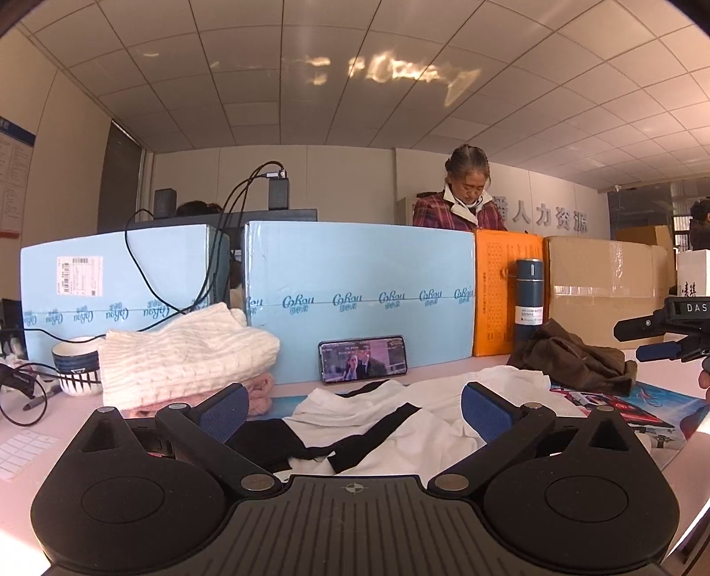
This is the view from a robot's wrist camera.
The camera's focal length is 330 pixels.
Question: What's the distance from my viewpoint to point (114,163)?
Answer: 2.7 m

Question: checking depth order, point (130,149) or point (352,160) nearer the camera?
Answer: point (130,149)

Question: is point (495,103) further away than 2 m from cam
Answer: yes

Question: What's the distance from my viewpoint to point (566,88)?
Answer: 2.1 m

